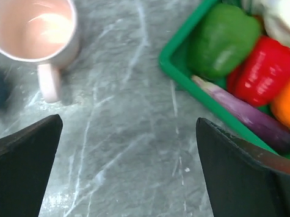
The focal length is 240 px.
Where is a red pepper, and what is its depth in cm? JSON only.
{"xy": [266, 70], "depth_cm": 29.4}
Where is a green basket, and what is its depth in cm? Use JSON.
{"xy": [168, 61], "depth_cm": 27.6}
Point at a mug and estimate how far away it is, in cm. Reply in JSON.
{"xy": [28, 16], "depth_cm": 29.4}
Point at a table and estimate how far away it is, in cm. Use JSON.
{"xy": [126, 67], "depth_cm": 33.1}
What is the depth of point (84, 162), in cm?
31.3
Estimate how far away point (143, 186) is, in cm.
32.3
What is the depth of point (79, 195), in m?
0.309
